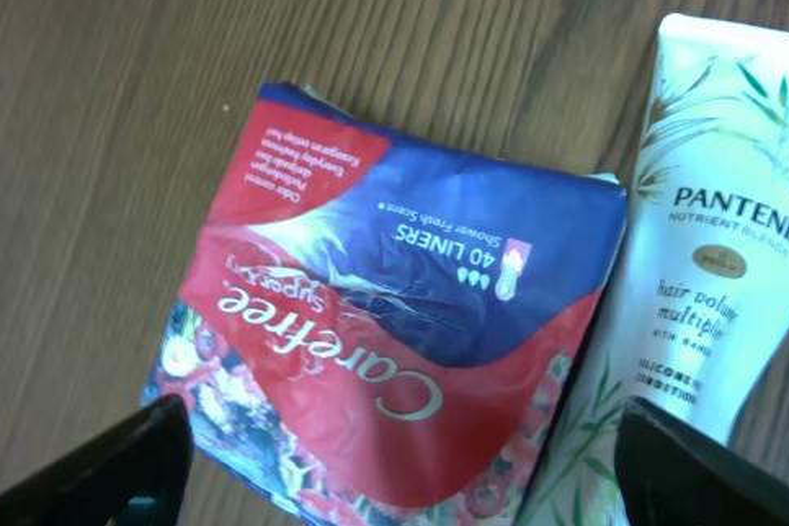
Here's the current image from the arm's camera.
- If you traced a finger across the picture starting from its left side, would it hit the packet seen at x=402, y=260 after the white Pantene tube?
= no
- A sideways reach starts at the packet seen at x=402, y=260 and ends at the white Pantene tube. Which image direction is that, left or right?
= right
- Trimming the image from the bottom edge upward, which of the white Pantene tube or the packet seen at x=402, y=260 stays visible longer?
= the white Pantene tube
